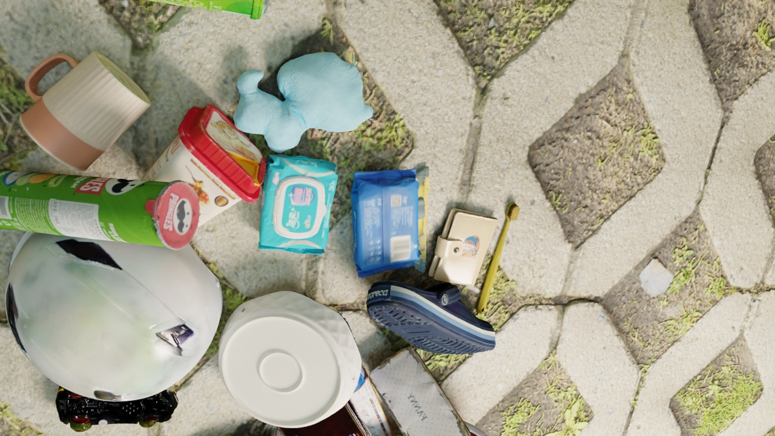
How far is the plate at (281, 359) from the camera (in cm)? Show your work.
Edge pixels: (218, 359), (361, 359)
Real span across the view ≈ 19.8 cm
Apparent span = 361 - 218 = 143 px
Focal length ≈ 560 px
Depth = focal length × real span / apparent span = 560 × 19.8 / 143 = 77.5 cm
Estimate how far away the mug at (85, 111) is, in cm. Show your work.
Edge pixels: (115, 63), (36, 144)
Real span across the view ≈ 12.4 cm
Apparent span = √((115 - 36)² + (144 - 63)²) = 113 px
Depth = focal length × real span / apparent span = 560 × 12.4 / 113 = 61.5 cm
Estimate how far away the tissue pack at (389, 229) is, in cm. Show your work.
Edge pixels: (384, 170), (389, 269)
Real span across the view ≈ 13.9 cm
Apparent span = √((389 - 384)² + (269 - 170)²) = 99 px
Depth = focal length × real span / apparent span = 560 × 13.9 / 99 = 78.6 cm
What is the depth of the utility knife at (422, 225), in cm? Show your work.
Edge pixels: (422, 164), (421, 272)
Real span across the view ≈ 15.9 cm
Apparent span = √((422 - 421)² + (272 - 164)²) = 108 px
Depth = focal length × real span / apparent span = 560 × 15.9 / 108 = 82.4 cm
